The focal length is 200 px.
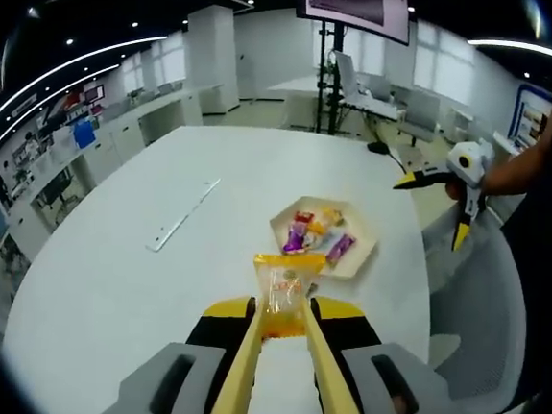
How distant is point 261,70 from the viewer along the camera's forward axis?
388.2 centimetres

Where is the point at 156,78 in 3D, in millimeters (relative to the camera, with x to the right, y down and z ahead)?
(-3211, -3444, 3896)

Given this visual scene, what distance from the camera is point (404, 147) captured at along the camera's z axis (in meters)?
2.472

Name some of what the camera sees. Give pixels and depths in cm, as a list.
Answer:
- flat white strip (183, 212): 49.1 cm
- large white oval table (140, 262): 37.1 cm

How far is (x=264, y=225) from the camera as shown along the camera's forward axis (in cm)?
44.8

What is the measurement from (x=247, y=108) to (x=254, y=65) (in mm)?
1080

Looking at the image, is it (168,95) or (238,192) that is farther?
(168,95)

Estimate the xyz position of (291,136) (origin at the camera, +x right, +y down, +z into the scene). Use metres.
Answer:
(0.065, -0.299, 0.828)

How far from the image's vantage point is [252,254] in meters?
0.391

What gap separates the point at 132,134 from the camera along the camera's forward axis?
1807mm

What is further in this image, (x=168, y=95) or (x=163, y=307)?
(x=168, y=95)

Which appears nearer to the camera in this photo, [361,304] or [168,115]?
[361,304]

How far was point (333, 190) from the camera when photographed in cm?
53.4

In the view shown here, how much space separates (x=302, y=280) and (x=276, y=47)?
4.838m

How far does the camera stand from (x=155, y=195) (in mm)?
558

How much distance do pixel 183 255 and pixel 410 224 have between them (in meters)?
0.534

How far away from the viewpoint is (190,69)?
3.467 m
